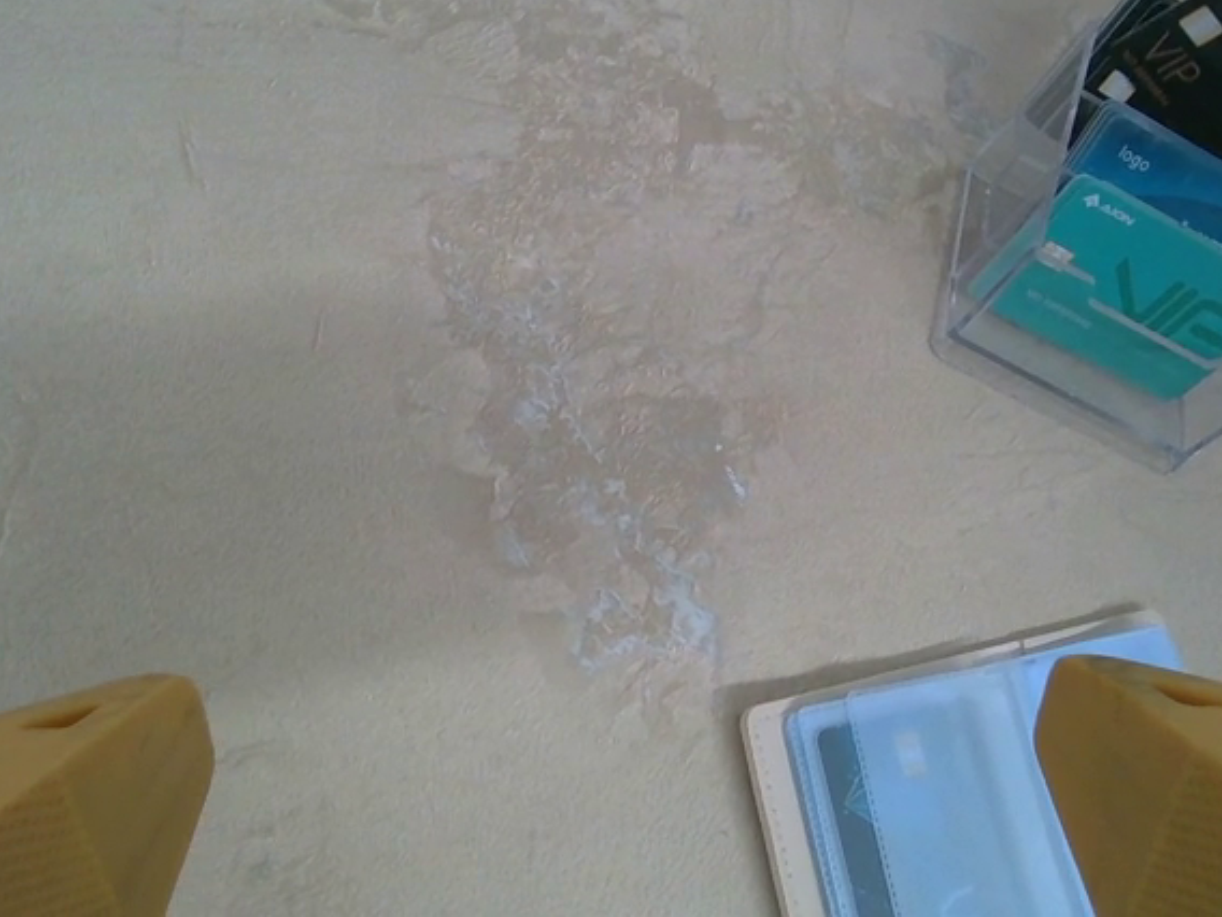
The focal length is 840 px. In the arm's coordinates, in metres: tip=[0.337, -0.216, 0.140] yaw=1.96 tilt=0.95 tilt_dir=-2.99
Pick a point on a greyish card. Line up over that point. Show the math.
Greyish card: pixel (874, 812)
Where the gripper would land: (447, 754)
Gap right in the image ≈ 0.108 m
Gap up in the image ≈ -0.011 m
Image right, in the arm's axes = (cos(yaw), sin(yaw)) = (cos(1.96), sin(1.96)) = (-0.379, 0.925)
Image up, in the arm's axes = (-sin(yaw), cos(yaw)) = (-0.925, -0.379)
Move = gap right · image right + gap up · image up = 0.108 · (-0.379, 0.925) + (-0.011) · (-0.925, -0.379) = (-0.031, 0.104) m
Target = tip + move = (0.337, -0.216) + (-0.031, 0.104) = (0.306, -0.112) m
Length of the move = √((-0.031)² + 0.104²) = 0.109 m
Lined up to begin with (within 0.02 m)? 0.109 ≥ 0.02, so no
